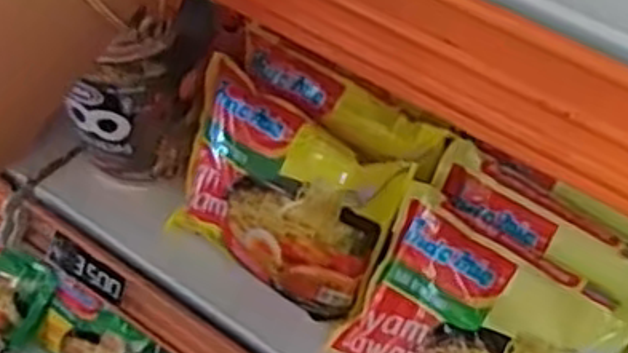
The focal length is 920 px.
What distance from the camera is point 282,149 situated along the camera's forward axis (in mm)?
507

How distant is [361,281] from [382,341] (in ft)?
0.135

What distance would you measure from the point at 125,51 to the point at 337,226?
0.150 metres

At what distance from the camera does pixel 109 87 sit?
0.540 m

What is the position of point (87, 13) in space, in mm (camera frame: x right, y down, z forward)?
(-67, -48, 275)

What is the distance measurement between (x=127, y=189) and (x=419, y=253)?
0.212 m

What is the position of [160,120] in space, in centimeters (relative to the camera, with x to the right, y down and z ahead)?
(-9.4, -3.4, 56.9)

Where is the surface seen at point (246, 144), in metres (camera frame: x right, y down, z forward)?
(-0.037, -0.018, 0.518)

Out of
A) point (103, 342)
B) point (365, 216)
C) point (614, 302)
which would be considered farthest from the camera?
point (103, 342)

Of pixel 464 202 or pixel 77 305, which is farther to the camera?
pixel 77 305

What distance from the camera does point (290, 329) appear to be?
546mm

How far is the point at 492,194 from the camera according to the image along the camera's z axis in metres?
0.490

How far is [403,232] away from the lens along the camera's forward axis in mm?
493

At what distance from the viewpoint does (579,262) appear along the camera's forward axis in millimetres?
465

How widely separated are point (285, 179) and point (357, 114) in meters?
0.054

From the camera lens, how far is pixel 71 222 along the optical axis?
0.583m

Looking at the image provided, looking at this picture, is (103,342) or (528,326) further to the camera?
(103,342)

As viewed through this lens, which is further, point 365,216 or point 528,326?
point 365,216

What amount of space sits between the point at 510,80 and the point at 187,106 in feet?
1.060

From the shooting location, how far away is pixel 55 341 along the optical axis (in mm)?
915

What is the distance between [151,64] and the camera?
1.697 ft

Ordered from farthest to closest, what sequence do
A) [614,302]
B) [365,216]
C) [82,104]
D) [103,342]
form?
1. [103,342]
2. [82,104]
3. [365,216]
4. [614,302]

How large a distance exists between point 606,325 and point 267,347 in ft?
0.681
